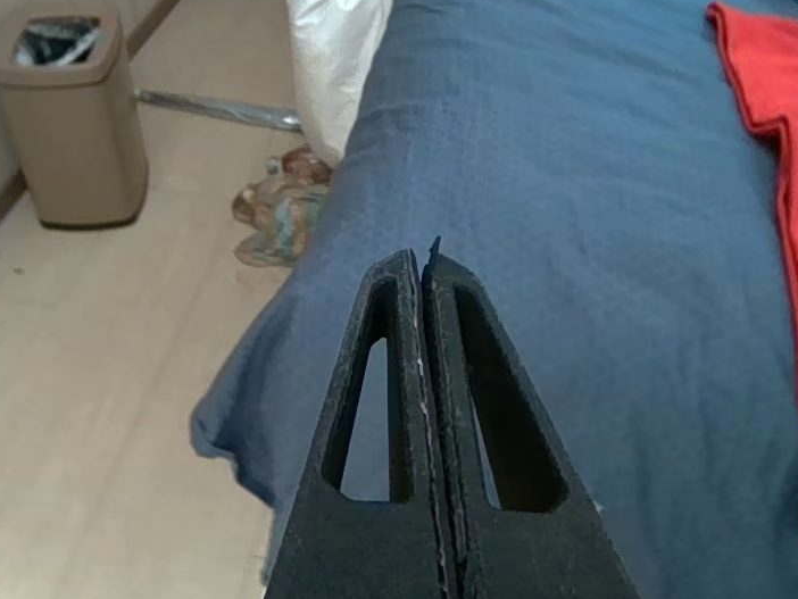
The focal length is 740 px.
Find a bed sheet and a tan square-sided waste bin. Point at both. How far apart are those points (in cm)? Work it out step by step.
Bed sheet: at (551, 147), depth ≈ 39.7 cm
Tan square-sided waste bin: at (66, 101), depth ≈ 99.7 cm
Offset across the image ≈ 52.9 cm
Depth offset = 99.7 - 39.7 = 60.0 cm
Total distance = √(offset across the image² + depth offset²) = √(52.9² + 60.0²) = 80.0 cm
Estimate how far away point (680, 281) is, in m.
0.35
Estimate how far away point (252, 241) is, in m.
1.11
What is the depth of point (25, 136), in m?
1.03
